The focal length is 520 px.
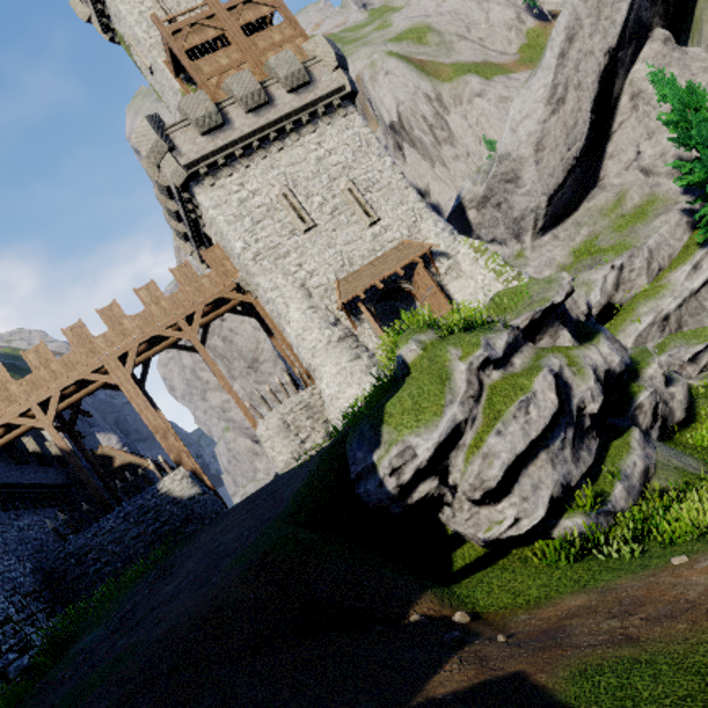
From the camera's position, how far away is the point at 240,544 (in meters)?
13.1

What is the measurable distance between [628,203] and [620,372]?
19.8 meters

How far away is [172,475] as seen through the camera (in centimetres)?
2592

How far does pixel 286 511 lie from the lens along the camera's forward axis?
13215 millimetres

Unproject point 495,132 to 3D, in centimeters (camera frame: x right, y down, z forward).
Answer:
(1366, -2089, 5126)

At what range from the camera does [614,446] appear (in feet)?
44.3

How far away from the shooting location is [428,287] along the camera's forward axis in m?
26.6

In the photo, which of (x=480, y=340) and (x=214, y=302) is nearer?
(x=480, y=340)

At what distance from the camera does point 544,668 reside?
6196 mm

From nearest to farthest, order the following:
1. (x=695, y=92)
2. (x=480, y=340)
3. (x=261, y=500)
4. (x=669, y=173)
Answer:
(x=480, y=340)
(x=261, y=500)
(x=695, y=92)
(x=669, y=173)

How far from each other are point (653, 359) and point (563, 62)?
21.9 m

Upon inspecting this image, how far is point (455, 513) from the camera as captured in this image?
1155cm

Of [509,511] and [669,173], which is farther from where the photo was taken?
[669,173]

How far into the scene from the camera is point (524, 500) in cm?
1082

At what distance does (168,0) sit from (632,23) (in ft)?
88.1

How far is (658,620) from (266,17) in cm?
3546

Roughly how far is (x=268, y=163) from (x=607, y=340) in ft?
62.7

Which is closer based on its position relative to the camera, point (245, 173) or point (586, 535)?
point (586, 535)

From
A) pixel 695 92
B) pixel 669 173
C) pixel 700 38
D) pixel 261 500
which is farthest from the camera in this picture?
pixel 700 38

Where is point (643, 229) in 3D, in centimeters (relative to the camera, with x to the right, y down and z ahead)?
(1647, -699, 2928)

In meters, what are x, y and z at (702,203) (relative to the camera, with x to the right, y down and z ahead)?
(19.54, -8.37, 28.81)

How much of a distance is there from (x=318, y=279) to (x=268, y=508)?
1385cm

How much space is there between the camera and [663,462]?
13555 millimetres
